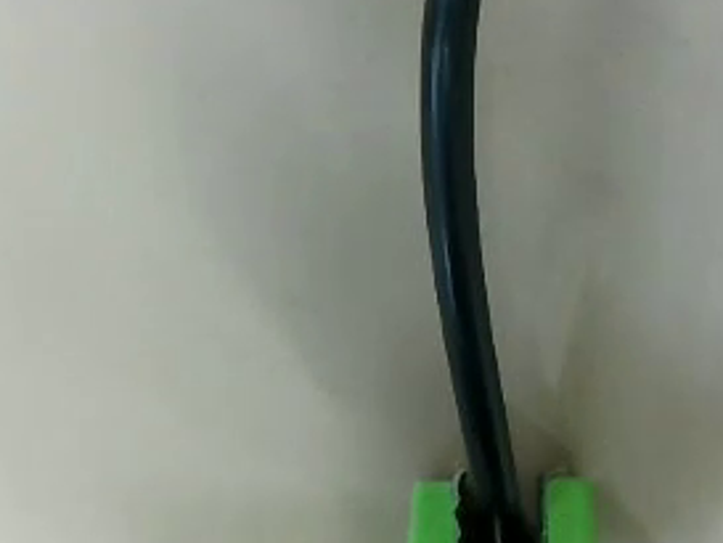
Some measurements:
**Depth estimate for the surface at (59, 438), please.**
6.4 in

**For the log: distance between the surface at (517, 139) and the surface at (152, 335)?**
2.6 in

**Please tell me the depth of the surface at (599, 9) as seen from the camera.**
5.1 in

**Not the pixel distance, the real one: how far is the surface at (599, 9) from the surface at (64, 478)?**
4.7 in

